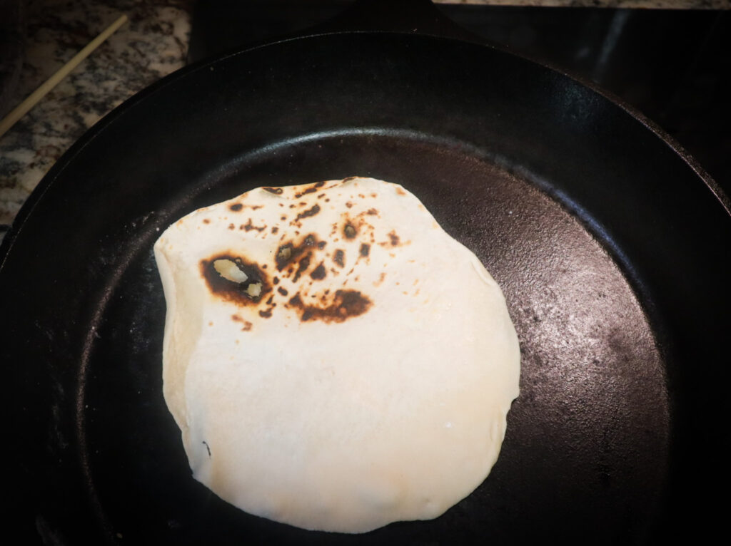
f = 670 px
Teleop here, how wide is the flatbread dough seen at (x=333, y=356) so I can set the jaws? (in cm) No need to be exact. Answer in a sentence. Edge to edge, the flatbread dough seen at (x=333, y=356) spans 16 cm.
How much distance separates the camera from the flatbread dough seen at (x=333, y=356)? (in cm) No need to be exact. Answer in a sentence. The distance from the camera to the flatbread dough seen at (x=333, y=356) is 30 cm.
